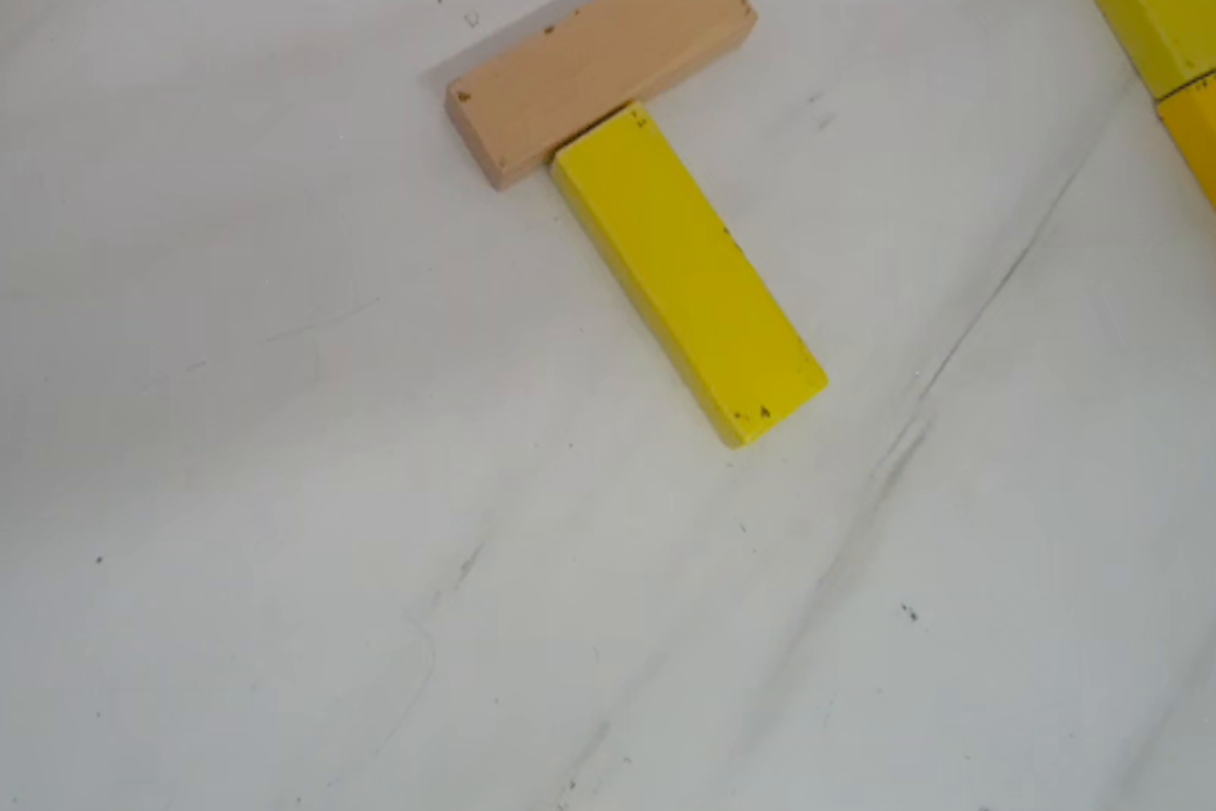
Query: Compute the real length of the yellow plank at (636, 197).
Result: ~8.9 cm
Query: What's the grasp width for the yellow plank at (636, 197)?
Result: ~3.1 cm
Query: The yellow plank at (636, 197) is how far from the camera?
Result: ~28.1 cm
